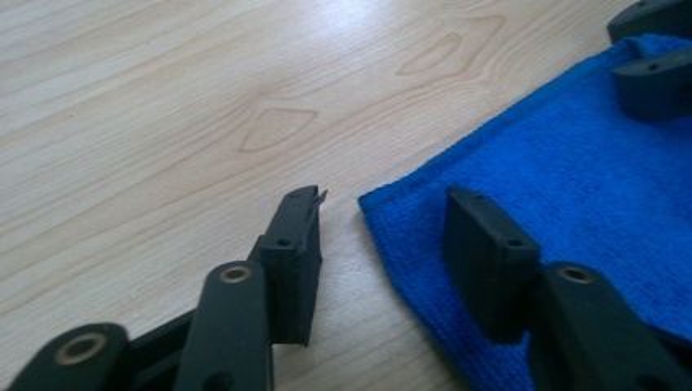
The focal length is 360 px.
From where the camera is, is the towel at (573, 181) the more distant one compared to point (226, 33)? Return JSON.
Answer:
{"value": false}
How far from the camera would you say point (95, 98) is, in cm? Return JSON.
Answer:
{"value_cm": 13}
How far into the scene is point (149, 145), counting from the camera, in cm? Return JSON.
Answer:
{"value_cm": 13}
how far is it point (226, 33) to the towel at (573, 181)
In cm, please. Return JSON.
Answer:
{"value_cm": 14}
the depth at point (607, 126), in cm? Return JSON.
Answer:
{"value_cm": 11}
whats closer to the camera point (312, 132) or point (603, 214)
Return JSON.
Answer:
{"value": "point (603, 214)"}
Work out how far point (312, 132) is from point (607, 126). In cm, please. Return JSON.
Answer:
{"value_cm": 10}
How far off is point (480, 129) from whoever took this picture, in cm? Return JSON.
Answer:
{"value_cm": 11}
